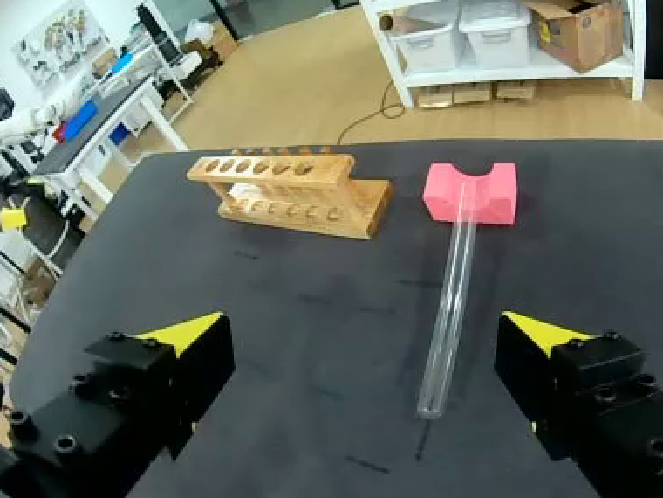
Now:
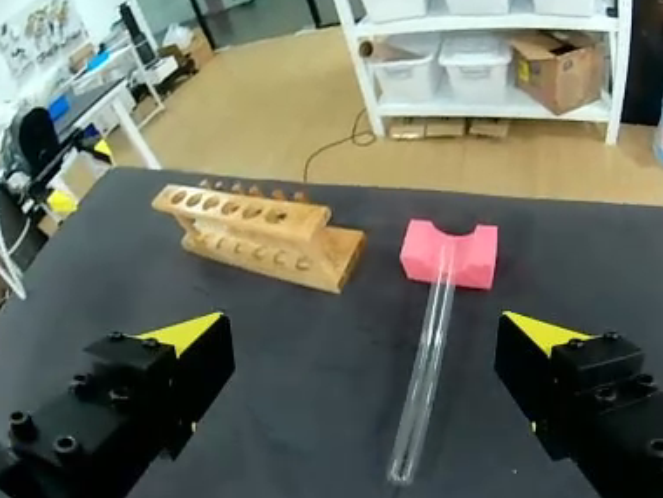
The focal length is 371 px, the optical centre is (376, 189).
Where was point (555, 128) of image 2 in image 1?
[581, 87]
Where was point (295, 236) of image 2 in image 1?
[322, 184]
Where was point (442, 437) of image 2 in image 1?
[470, 370]
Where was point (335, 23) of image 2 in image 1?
[355, 2]
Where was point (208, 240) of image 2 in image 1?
[243, 205]
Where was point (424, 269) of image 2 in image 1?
[447, 209]
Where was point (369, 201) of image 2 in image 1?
[393, 155]
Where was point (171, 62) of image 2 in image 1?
[195, 56]
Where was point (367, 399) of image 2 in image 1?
[397, 337]
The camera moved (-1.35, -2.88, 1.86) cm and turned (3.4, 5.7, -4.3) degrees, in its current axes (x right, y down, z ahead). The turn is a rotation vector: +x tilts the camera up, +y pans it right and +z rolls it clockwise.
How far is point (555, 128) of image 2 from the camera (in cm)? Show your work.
Same point in image 1: (581, 87)
Lens distortion: too large to triangulate
Depth by eye ≈ 156.3 cm
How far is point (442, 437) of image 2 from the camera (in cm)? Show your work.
Same point in image 1: (470, 370)
Lens distortion: too large to triangulate
Depth by eye ≈ 22.5 cm
